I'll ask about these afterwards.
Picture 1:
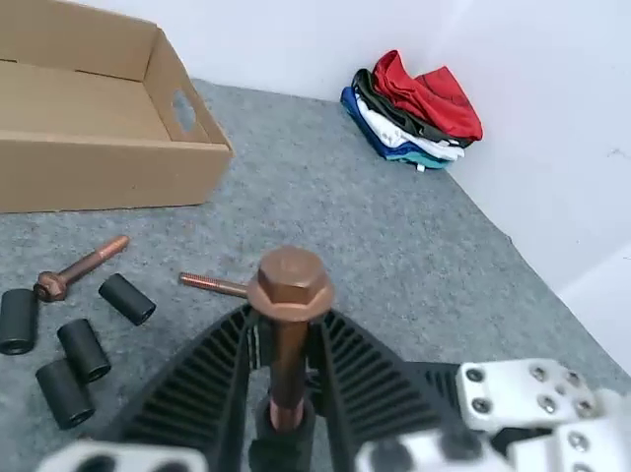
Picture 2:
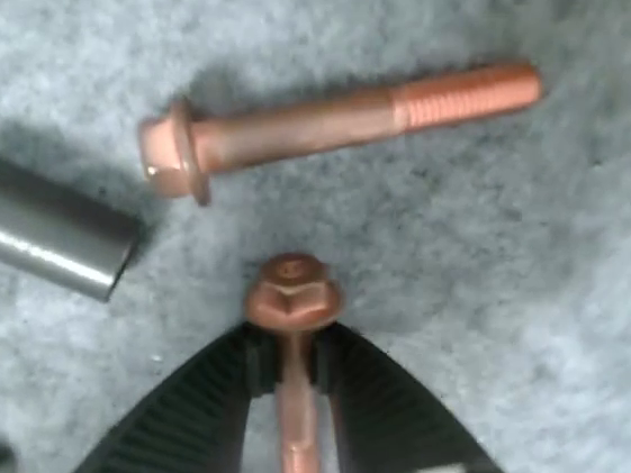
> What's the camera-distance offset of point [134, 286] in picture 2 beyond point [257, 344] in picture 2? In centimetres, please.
2.7 cm farther.
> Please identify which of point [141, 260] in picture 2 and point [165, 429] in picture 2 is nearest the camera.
Point [165, 429] in picture 2 is in front.
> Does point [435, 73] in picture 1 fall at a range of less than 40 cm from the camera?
No.
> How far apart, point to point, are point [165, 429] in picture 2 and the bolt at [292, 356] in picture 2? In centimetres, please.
My estimate is 3.8 cm.
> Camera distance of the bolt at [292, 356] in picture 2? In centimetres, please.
Roughly 12.2 cm from the viewpoint.
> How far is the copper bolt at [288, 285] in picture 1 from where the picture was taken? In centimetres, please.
It's about 11.5 cm away.
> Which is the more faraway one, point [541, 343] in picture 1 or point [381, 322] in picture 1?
Point [541, 343] in picture 1.
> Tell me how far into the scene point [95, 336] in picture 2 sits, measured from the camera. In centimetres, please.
Around 15.1 cm.
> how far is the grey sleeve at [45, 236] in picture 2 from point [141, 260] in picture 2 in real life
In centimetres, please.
3.3 cm
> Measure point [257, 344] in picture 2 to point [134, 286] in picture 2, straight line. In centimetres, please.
Around 4.8 cm, point to point.
